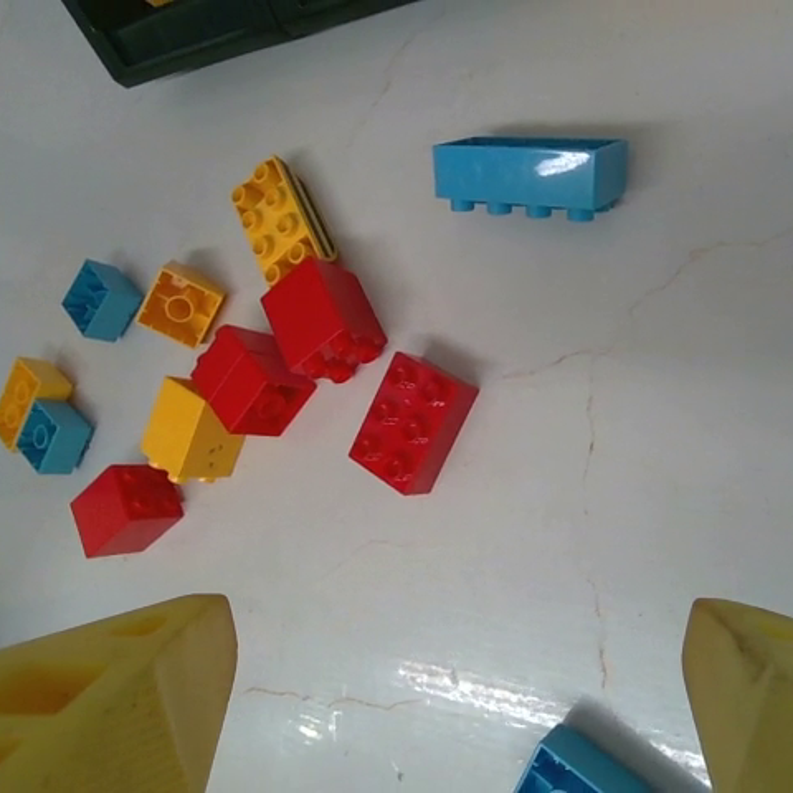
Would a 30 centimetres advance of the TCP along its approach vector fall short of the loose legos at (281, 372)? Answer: no
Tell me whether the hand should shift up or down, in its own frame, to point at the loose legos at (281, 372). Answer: down
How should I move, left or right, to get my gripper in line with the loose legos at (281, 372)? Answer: left
